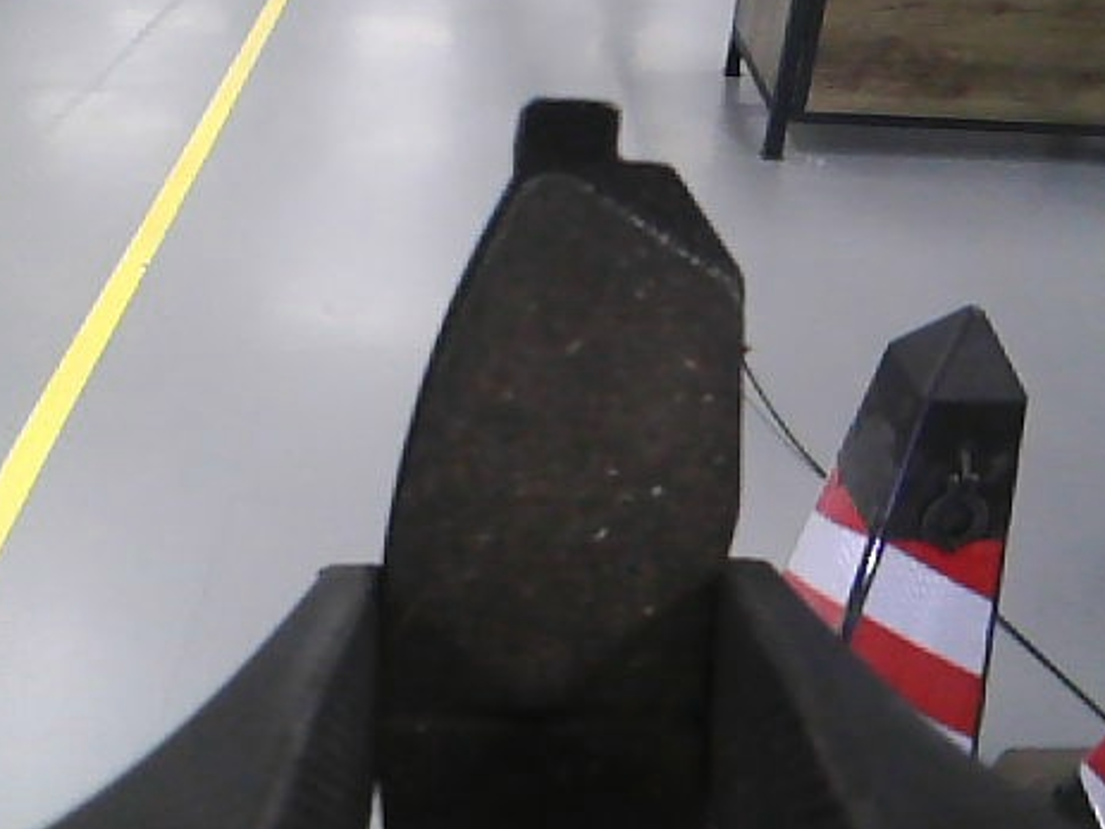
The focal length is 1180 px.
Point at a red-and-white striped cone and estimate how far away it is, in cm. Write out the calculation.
Position in the image: (898, 548)
Edge pixels: (816, 508), (1006, 534)
Span in the image = sqrt((1006 - 816)**2 + (534 - 508)**2) = 192 px
Real span ~ 15.7 cm
Distance = focal length * real span / span in the image = 1180 * 15.7 / 192 = 96.5 cm
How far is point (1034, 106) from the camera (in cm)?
283.1
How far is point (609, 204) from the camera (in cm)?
12.7
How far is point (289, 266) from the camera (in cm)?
225.4
